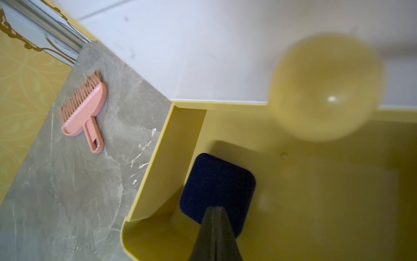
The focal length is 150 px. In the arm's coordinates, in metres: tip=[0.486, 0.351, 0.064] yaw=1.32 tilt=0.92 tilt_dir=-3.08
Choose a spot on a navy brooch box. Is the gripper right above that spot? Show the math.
Navy brooch box: at (216, 181)
Where the gripper would land: (225, 211)
Gap right in the picture ≈ -0.007 m
Gap up in the picture ≈ 0.023 m
Picture right, in the arm's axes = (cos(yaw), sin(yaw)) = (cos(1.32), sin(1.32)) = (0.248, 0.969)
Picture up, in the arm's axes = (-sin(yaw), cos(yaw)) = (-0.969, 0.248)
Move = gap right × picture right + gap up × picture up = -0.007 × (0.248, 0.969) + 0.023 × (-0.969, 0.248) = (-0.024, -0.001) m
Goal = tip + move = (0.486, 0.351) + (-0.024, -0.001) = (0.462, 0.350) m
Length of the move = √((-0.024)² + (-0.001)²) = 0.024 m
Lined up (within 0.02 m)? 0.024 ≥ 0.02, so no
